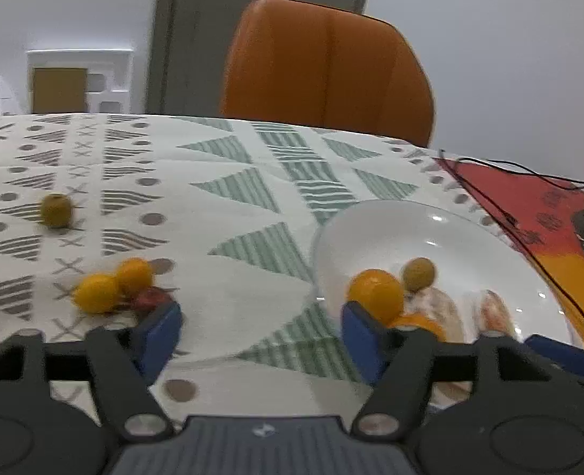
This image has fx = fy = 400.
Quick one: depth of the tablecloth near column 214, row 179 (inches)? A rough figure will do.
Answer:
Depth: 14 in.
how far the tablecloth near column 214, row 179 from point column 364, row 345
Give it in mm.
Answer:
Estimated: 266 mm.
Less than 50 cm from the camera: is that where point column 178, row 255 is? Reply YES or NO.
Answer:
YES
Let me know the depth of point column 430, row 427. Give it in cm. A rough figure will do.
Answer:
I'd say 6 cm.
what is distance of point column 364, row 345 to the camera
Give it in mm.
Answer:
Estimated at 113 mm.
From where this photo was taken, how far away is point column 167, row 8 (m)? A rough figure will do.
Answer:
Around 1.31 m.
